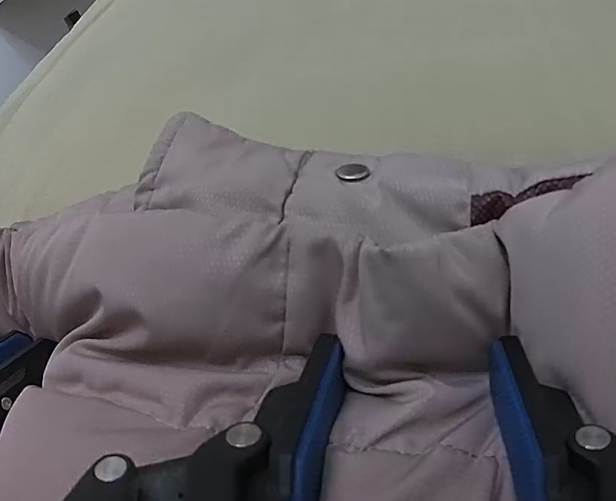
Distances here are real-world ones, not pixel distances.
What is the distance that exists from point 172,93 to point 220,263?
0.227 meters

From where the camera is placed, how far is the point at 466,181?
5.92 inches

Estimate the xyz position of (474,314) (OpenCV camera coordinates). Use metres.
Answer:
(0.041, 0.017, 0.111)

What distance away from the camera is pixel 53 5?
1.501 m

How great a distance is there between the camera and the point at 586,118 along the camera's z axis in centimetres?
17.3

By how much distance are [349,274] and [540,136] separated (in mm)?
115

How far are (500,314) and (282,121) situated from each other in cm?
17.2

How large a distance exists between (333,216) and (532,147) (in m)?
0.096

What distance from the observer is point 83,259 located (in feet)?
0.499

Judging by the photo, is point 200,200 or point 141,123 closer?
point 200,200

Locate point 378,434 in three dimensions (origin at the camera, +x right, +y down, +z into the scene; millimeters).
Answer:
(15, 44, 102)

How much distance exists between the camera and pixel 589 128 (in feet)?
0.556

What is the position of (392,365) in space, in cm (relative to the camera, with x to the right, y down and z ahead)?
(2.1, 3.0, 11.7)

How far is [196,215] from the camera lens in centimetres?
15.0

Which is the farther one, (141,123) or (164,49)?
(164,49)

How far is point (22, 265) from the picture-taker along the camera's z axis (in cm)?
17.1

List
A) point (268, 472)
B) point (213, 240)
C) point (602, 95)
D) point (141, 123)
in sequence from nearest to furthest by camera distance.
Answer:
point (268, 472)
point (213, 240)
point (602, 95)
point (141, 123)

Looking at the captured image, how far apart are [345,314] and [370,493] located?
52 millimetres

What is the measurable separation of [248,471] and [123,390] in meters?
0.077

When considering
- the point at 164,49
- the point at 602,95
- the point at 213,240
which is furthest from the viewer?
the point at 164,49

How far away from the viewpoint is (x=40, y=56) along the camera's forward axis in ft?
4.962

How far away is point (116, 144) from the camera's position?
0.303 metres

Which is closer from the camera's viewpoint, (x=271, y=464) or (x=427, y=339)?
(x=271, y=464)
